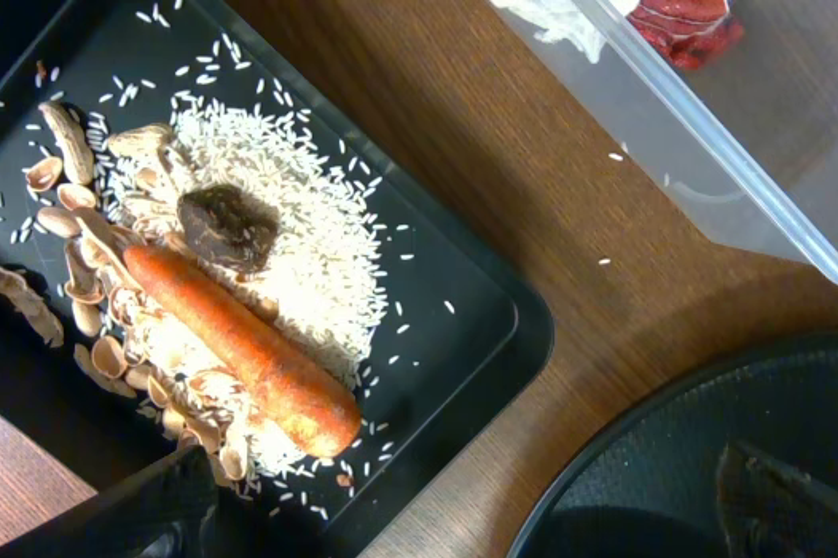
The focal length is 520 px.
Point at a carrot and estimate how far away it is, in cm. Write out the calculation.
Location: (303, 399)
Opposite edges: (141, 245), (350, 444)
Apparent size = √((350 - 141)² + (444 - 245)²) = 289 px
Physical size ≈ 12.9 cm
Distance from the camera = focal length × physical size / apparent size = 520 × 12.9 / 289 = 23.2 cm
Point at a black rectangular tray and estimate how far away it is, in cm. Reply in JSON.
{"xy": [473, 351], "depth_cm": 25.3}
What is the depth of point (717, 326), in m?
0.257
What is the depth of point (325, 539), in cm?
26.1
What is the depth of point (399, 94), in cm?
23.9
